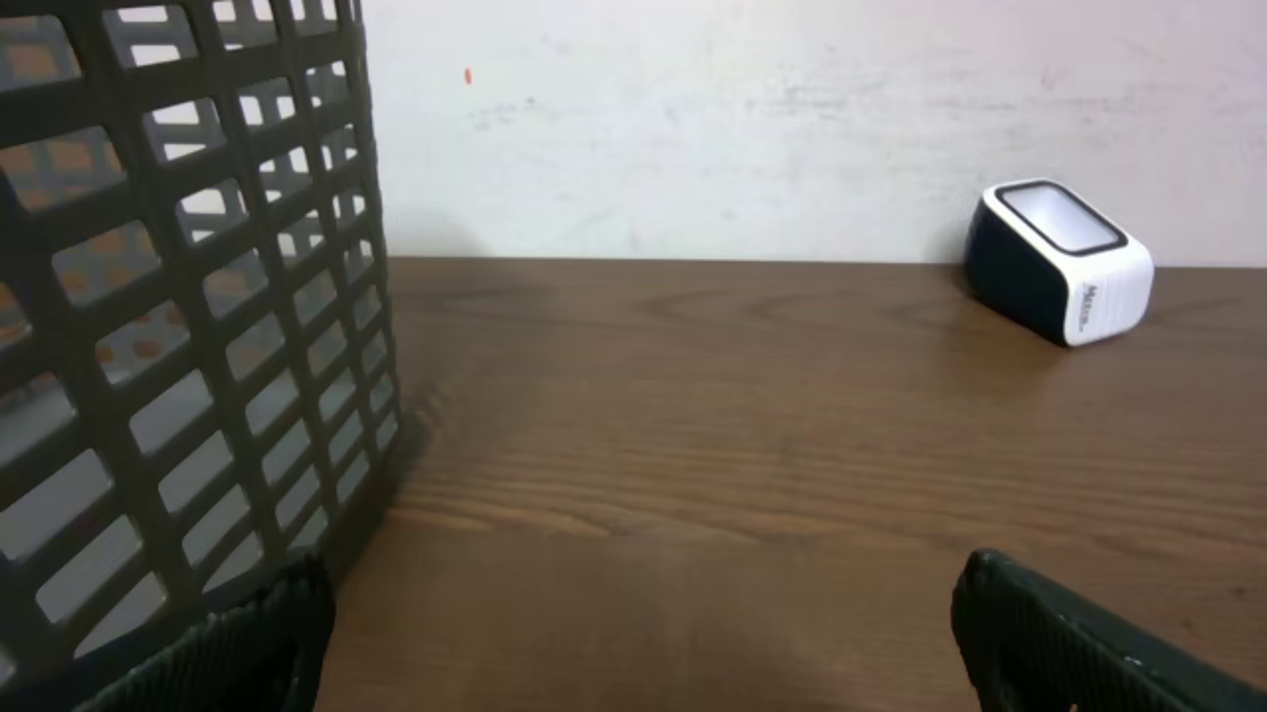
The span of the scanner located at column 1062, row 262 from edge to edge is fourteen centimetres.
